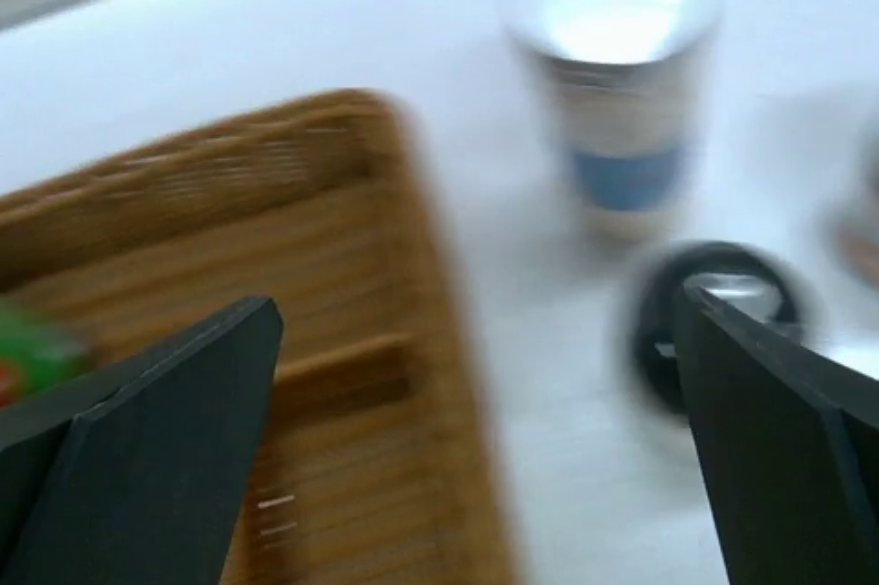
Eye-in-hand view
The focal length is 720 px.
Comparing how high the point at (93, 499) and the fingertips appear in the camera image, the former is lower.
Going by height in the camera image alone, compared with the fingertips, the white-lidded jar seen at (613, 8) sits higher.
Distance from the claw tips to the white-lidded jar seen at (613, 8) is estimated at 11 cm.
